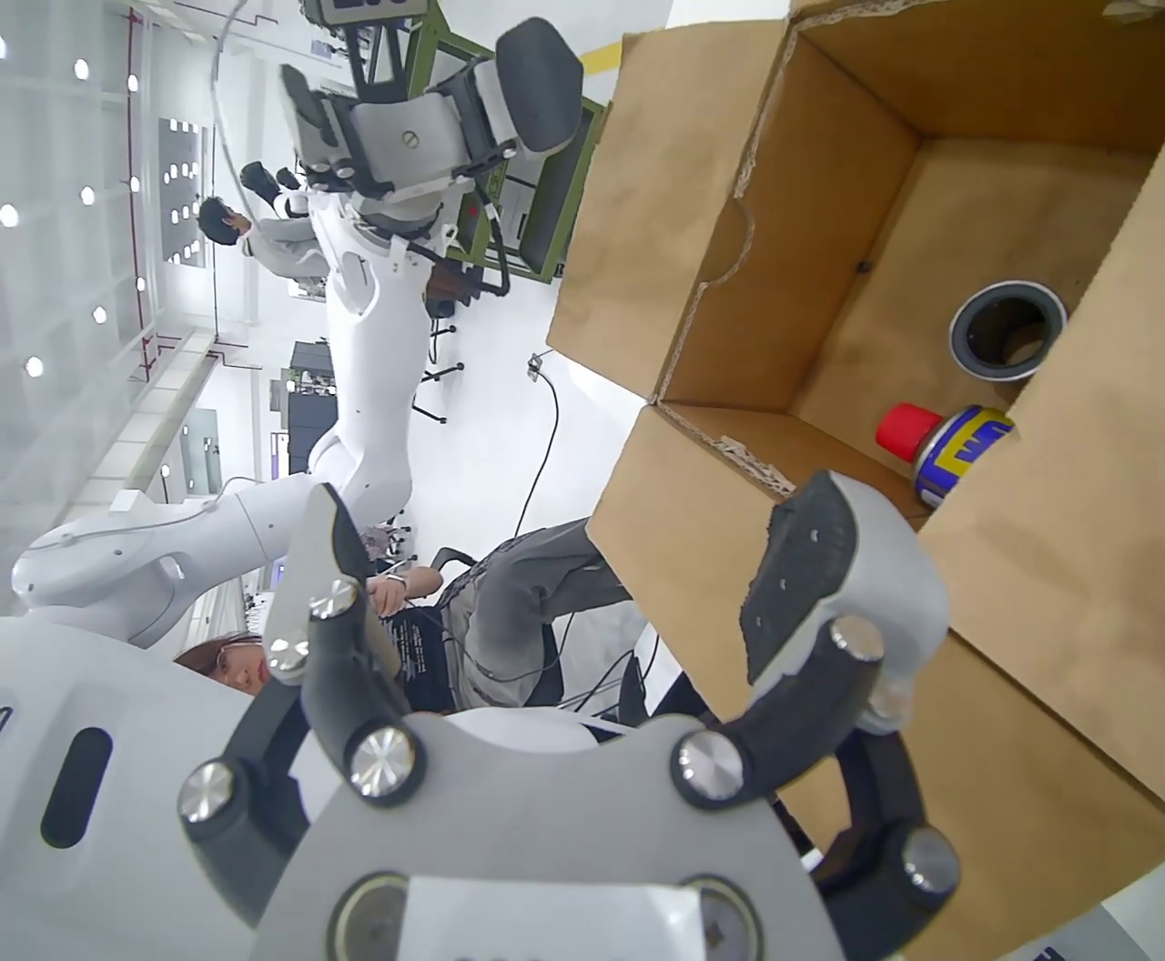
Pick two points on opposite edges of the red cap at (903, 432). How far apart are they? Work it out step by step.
Actual size ≈ 3.3 cm
Endpoints: (890, 452), (920, 408)
Size in pixels = sqrt((920 - 890)^2 + (452 - 408)^2) = 53 px
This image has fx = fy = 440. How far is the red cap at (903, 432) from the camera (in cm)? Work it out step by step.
Distance from the camera = focal length * actual size / size in pixels = 440 * 3.3 / 53 = 27.4 cm
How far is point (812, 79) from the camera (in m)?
0.236
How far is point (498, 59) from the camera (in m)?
0.208
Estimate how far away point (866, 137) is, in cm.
27.0
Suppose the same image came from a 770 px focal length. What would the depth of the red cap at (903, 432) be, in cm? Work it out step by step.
Distance from the camera = focal length * actual size / size in pixels = 770 * 3.3 / 53 = 47.9 cm
